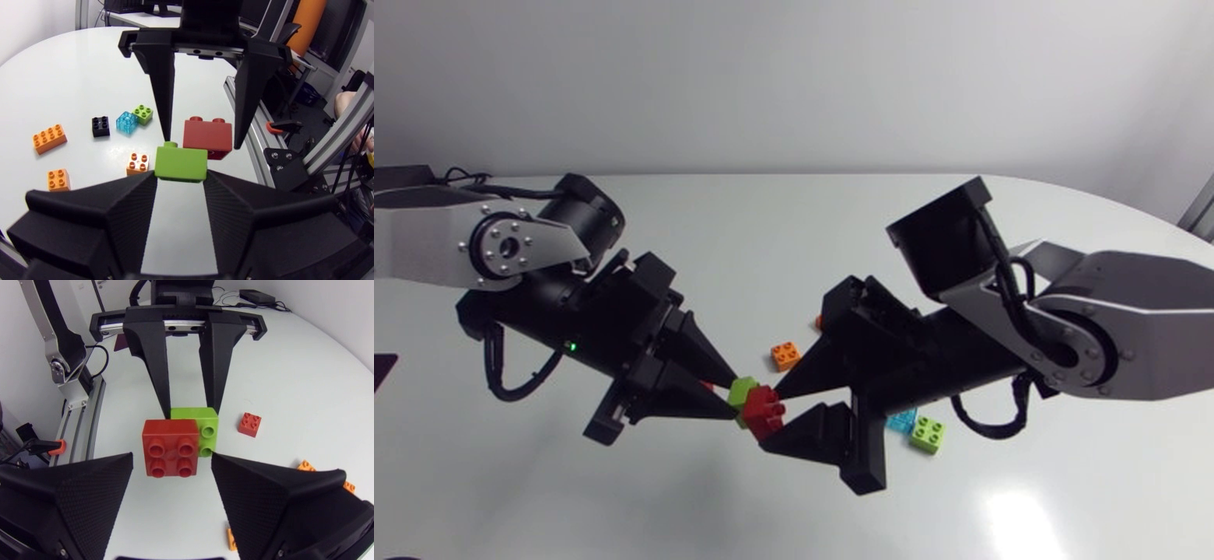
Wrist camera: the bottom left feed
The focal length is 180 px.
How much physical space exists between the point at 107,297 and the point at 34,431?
2166mm

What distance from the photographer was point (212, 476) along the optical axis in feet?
0.822

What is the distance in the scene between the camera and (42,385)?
3.637 ft

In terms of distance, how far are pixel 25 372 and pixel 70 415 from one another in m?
1.205

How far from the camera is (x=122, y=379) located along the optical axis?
442 mm

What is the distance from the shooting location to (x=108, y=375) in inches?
18.39

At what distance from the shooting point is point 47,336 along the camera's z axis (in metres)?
0.224

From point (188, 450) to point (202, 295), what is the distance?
118mm

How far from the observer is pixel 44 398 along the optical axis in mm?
1124

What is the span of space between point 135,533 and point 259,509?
21.0cm

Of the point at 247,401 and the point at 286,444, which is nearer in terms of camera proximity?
the point at 286,444

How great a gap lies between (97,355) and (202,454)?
2.052 feet

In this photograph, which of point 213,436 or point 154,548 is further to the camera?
point 154,548

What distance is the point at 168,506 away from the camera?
0.754ft

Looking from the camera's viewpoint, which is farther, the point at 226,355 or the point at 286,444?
the point at 286,444

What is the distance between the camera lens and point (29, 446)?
0.232 m

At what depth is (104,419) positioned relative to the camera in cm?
35.3

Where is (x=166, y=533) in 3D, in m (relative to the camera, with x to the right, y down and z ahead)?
(-0.025, 0.154, 0.203)

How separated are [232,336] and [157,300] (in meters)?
0.066

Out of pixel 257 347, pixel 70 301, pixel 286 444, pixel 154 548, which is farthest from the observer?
pixel 70 301

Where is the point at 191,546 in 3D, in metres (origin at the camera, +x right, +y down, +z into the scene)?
(0.010, 0.165, 0.189)

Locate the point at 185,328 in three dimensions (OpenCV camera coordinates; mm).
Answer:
(-1, -80, 141)

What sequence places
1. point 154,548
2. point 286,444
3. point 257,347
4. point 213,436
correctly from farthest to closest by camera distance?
point 257,347
point 286,444
point 154,548
point 213,436
